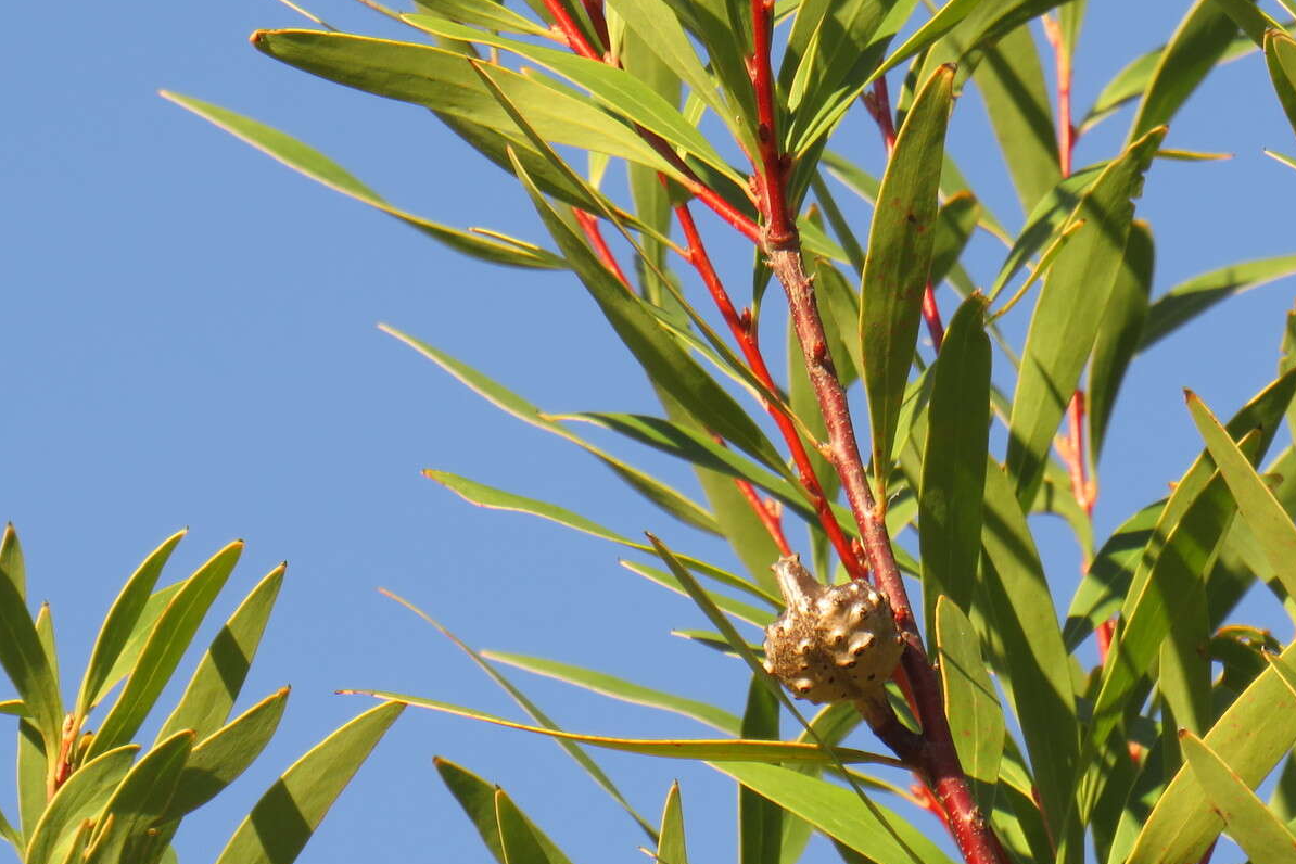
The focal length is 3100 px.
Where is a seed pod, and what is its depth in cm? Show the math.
Position in the image: (830, 638)
Edge pixels: (777, 560), (881, 696)
Span in the image = √((881 - 777)² + (696 - 560)²) = 171 px
Actual span ≈ 2.9 cm
Distance = focal length × actual span / span in the image = 3100 × 2.9 / 171 = 52.6 cm
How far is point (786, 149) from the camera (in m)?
0.568
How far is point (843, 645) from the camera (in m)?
0.516
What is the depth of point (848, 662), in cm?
51.7
